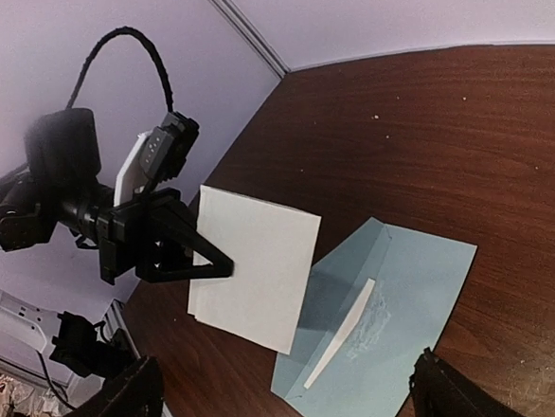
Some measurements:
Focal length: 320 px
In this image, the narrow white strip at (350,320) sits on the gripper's right.
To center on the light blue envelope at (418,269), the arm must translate right.
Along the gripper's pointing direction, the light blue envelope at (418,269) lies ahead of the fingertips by eighteen centimetres.
